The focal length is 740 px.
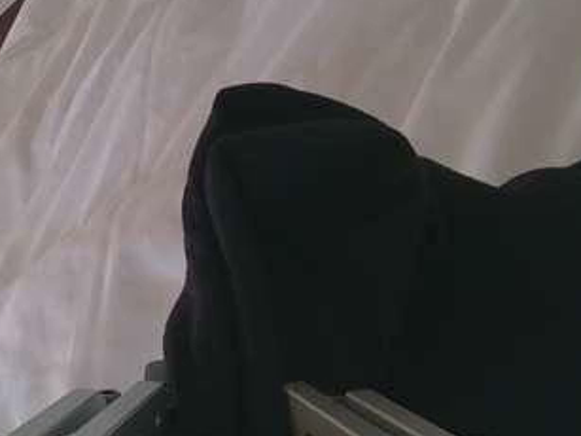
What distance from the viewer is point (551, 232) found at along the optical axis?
0.230m

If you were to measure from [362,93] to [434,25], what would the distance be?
52 mm

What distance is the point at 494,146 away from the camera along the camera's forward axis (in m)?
0.320

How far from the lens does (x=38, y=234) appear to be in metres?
0.580

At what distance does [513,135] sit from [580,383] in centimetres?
13.1

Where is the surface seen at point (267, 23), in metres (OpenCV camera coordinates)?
(-0.016, -0.136, 0.519)

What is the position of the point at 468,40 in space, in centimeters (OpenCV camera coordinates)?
(8.5, -8.6, 37.6)

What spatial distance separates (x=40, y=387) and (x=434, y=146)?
258 millimetres

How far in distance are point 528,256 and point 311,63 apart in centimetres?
24.7

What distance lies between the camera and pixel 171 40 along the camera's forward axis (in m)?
0.606

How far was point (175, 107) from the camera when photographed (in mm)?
537

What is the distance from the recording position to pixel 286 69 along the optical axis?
0.462m

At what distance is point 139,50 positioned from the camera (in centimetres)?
64.2

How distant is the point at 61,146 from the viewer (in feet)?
2.148

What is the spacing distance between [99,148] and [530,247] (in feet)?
1.389

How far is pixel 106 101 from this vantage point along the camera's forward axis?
0.627 metres

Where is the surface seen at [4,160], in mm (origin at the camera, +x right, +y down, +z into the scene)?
(-301, -61, 749)

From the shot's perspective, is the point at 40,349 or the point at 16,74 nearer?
the point at 40,349

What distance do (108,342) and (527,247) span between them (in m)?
0.251

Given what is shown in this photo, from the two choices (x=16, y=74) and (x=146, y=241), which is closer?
(x=146, y=241)
